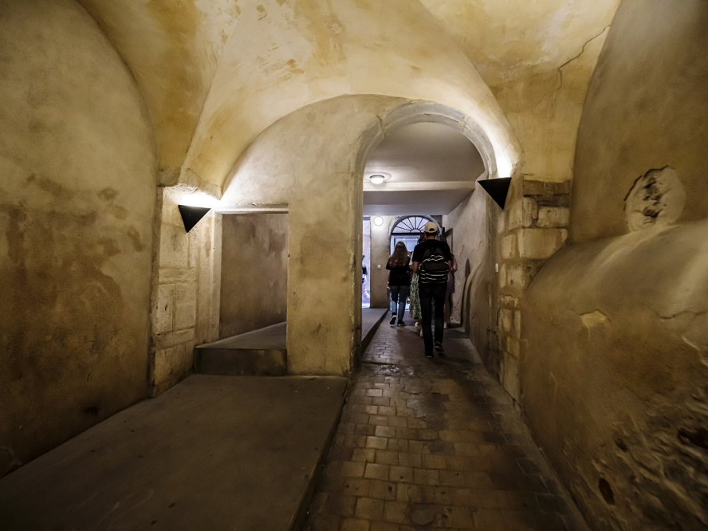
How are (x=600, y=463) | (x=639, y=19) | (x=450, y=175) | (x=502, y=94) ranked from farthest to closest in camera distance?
1. (x=450, y=175)
2. (x=502, y=94)
3. (x=639, y=19)
4. (x=600, y=463)

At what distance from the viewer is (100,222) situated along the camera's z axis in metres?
2.47

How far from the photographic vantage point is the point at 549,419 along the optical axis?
2.00 m

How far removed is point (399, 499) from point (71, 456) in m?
2.26

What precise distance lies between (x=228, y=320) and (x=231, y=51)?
3377mm

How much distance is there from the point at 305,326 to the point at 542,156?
3.02m

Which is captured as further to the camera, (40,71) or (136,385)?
(136,385)

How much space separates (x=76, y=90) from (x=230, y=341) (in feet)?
9.98

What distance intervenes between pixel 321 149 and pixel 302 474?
3.28 metres

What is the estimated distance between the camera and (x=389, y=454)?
219cm

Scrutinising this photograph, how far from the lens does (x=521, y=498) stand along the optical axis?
1.77 metres

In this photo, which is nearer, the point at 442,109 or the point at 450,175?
the point at 442,109

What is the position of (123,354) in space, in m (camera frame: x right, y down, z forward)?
(-2.12, 0.82, 2.70)

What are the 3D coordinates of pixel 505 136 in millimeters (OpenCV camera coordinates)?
(1512, -1279, 2878)

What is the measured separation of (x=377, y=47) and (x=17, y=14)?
2.59 m

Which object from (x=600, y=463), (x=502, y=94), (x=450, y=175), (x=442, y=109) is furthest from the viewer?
(x=450, y=175)

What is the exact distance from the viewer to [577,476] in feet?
5.42

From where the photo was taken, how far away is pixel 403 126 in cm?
400

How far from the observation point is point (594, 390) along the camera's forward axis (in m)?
1.52

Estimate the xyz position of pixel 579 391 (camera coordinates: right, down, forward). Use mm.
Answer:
(1290, 719, 1652)

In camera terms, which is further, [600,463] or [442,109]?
[442,109]

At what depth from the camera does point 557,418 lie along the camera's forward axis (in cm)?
189

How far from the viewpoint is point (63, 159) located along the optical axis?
217cm
